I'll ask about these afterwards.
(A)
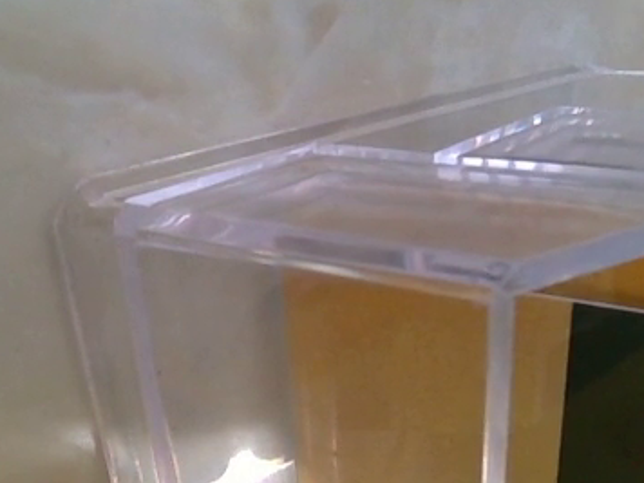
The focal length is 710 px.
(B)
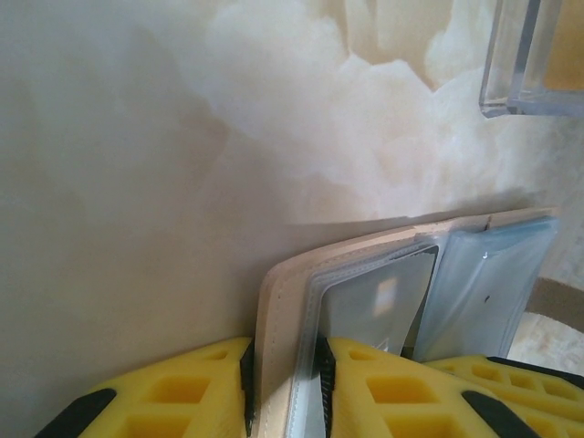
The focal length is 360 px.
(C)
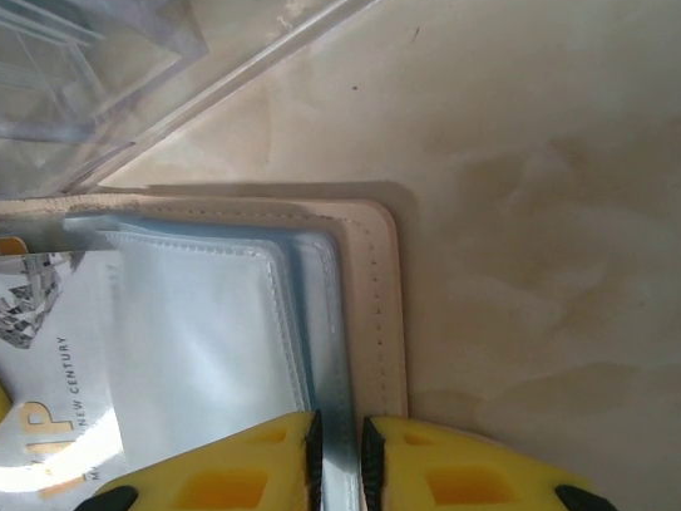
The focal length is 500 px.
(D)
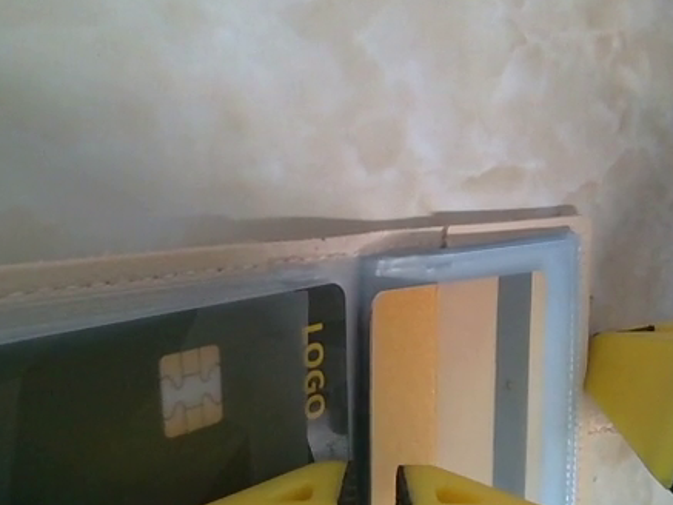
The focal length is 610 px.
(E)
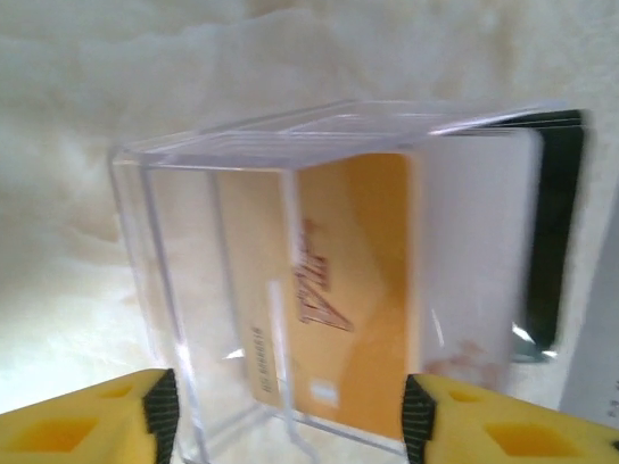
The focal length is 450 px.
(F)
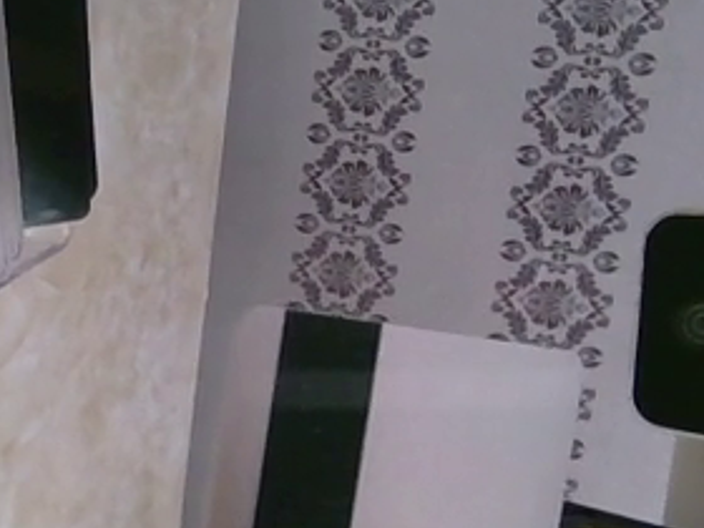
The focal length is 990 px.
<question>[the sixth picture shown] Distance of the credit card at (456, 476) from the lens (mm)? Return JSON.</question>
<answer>{"answer_mm": 103}</answer>
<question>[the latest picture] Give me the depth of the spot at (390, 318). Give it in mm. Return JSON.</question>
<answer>{"answer_mm": 655}</answer>
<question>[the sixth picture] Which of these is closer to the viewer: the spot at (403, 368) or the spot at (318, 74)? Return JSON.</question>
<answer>{"answer": "spot at (403, 368)"}</answer>
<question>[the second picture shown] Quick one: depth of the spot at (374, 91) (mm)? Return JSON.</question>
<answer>{"answer_mm": 88}</answer>
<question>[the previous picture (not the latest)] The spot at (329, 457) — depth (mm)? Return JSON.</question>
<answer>{"answer_mm": 208}</answer>
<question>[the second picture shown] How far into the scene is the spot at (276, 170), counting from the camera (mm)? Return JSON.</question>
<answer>{"answer_mm": 79}</answer>
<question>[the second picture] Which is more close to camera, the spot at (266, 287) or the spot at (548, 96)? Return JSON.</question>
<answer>{"answer": "spot at (266, 287)"}</answer>
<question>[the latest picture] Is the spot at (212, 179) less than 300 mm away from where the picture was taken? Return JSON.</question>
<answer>{"answer": false}</answer>
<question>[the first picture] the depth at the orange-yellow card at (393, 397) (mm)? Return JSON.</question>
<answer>{"answer_mm": 78}</answer>
